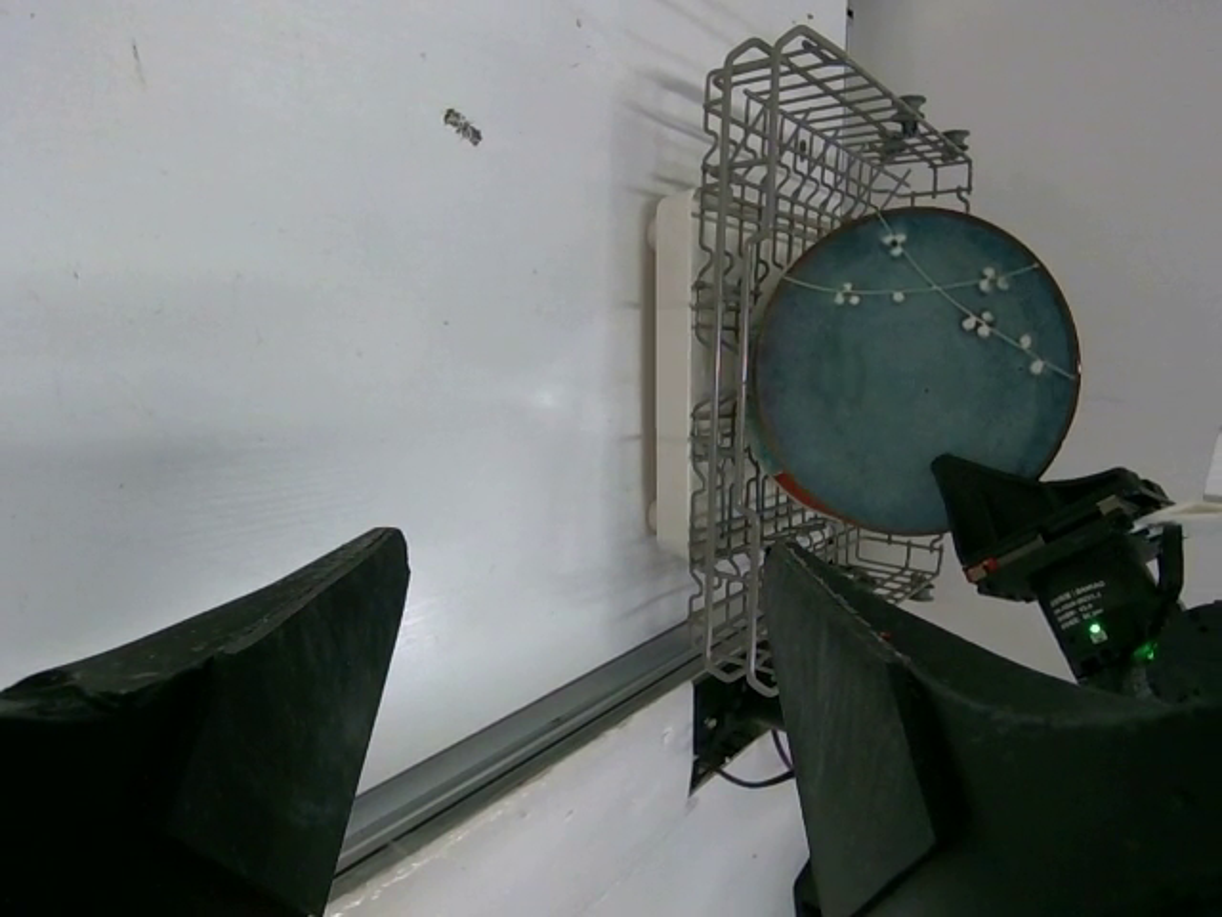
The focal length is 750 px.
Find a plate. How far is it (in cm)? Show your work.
Position in the image: (913, 342)
Opposite edges: (858, 522), (972, 216)
Size in the image = sqrt((972 - 858)**2 + (522 - 216)**2) = 327 px
True size ~ 21.1 cm
Distance from the camera = focal length * true size / size in the image = 750 * 21.1 / 327 = 48.4 cm
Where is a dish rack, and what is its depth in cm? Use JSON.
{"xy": [816, 148], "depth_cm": 70.4}
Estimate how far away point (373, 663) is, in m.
0.130
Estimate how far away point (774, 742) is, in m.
0.861
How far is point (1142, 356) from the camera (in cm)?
76.7
